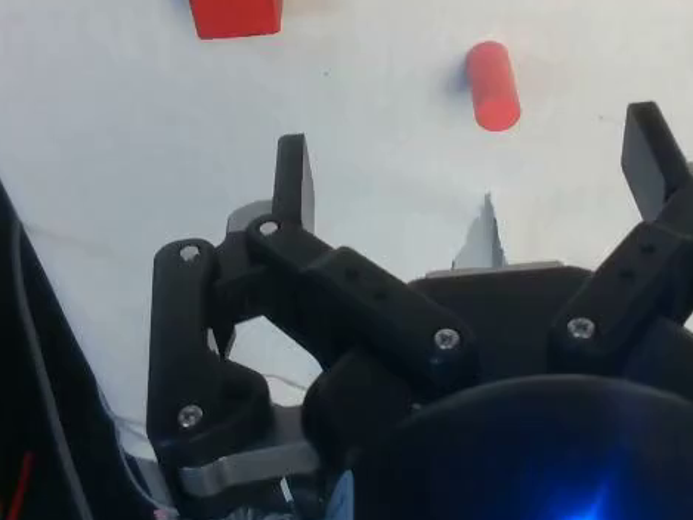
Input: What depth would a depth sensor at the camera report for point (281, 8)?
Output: 56.2 centimeters
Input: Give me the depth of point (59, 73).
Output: 62.7 centimeters
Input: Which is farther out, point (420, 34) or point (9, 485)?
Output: point (9, 485)
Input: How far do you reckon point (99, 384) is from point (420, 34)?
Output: 49.6 centimeters
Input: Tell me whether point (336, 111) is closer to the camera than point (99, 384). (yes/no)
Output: yes
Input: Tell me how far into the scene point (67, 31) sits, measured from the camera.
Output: 60.4 centimeters
